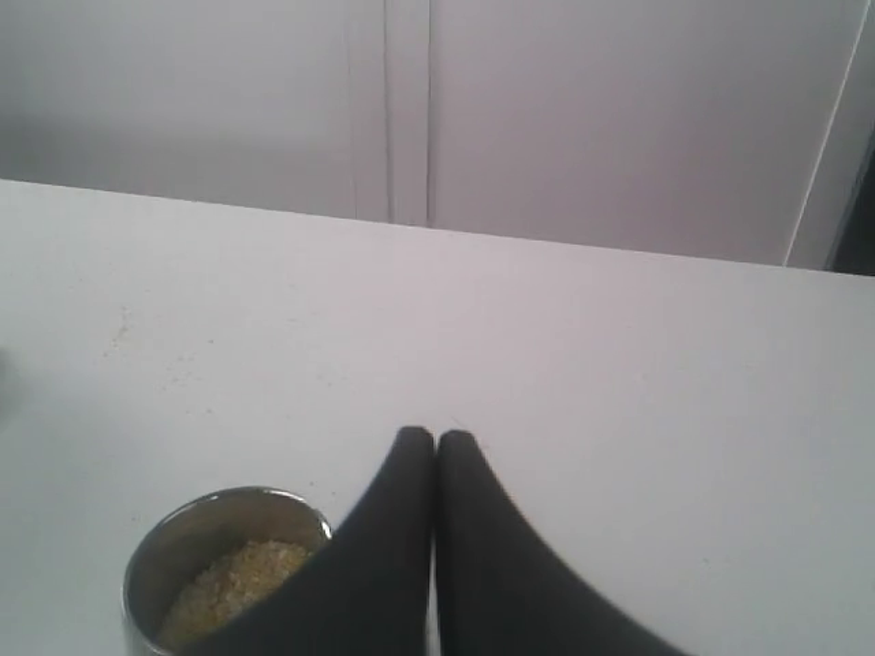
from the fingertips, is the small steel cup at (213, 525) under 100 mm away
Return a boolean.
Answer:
false
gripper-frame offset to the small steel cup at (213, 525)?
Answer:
left 80 mm, then down 95 mm, then forward 106 mm
